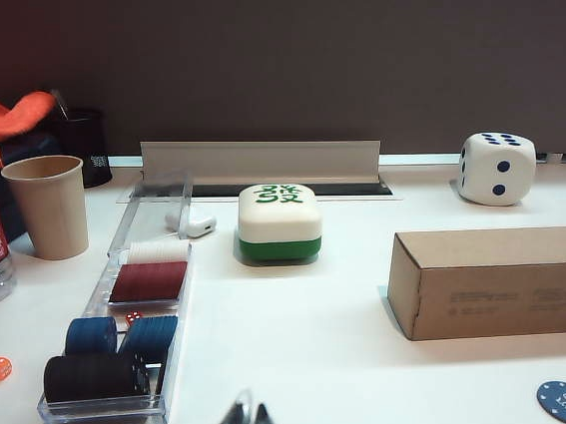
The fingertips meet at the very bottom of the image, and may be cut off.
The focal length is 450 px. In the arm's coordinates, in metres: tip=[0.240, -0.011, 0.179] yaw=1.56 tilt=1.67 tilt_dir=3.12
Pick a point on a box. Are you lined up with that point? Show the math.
Box: at (524, 279)
Going straight down, the gripper lands: below the picture
Error right in the picture ≈ 0.183 m
Error up in the picture ≈ 0.239 m
Picture right, in the arm's axes = (cos(yaw), sin(yaw)) = (cos(1.56), sin(1.56)) = (0.011, 1.000)
Picture up, in the arm's axes = (-sin(yaw), cos(yaw)) = (-1.000, 0.011)
Move = error right × picture right + error up × picture up = 0.183 × (0.011, 1.000) + 0.239 × (-1.000, 0.011) = (-0.237, 0.186) m
New position = tip + move = (0.240, -0.011) + (-0.237, 0.186) = (0.003, 0.175) m
Distance to move = √((-0.237)² + 0.186²) = 0.301 m
Lined up (within 0.02 m)? 0.301 ≥ 0.02, so no
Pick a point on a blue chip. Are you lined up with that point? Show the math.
Blue chip: at (564, 401)
Going straight down, the gripper lands: below the picture
Error right in the picture ≈ 0.188 m
Error up in the picture ≈ 0.170 m
Picture right, in the arm's axes = (cos(yaw), sin(yaw)) = (cos(1.56), sin(1.56)) = (0.011, 1.000)
Picture up, in the arm's axes = (-sin(yaw), cos(yaw)) = (-1.000, 0.011)
Move = error right × picture right + error up × picture up = 0.188 × (0.011, 1.000) + 0.170 × (-1.000, 0.011) = (-0.168, 0.190) m
New position = tip + move = (0.240, -0.011) + (-0.168, 0.190) = (0.072, 0.179) m
Distance to move = √((-0.168)² + 0.190²) = 0.254 m
Lined up (within 0.02 m)? 0.254 ≥ 0.02, so no
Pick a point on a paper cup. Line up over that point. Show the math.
Paper cup: at (45, 184)
Going straight down, the gripper lands: below the picture
Error right in the picture ≈ -0.227 m
Error up in the picture ≈ 0.344 m
Picture right, in the arm's axes = (cos(yaw), sin(yaw)) = (cos(1.56), sin(1.56)) = (0.011, 1.000)
Picture up, in the arm's axes = (-sin(yaw), cos(yaw)) = (-1.000, 0.011)
Move = error right × picture right + error up × picture up = -0.227 × (0.011, 1.000) + 0.344 × (-1.000, 0.011) = (-0.346, -0.223) m
New position = tip + move = (0.240, -0.011) + (-0.346, -0.223) = (-0.106, -0.234) m
Distance to move = √((-0.346)² + (-0.223)²) = 0.412 m
Already lined up (within 0.02 m)? 0.412 ≥ 0.02, so no
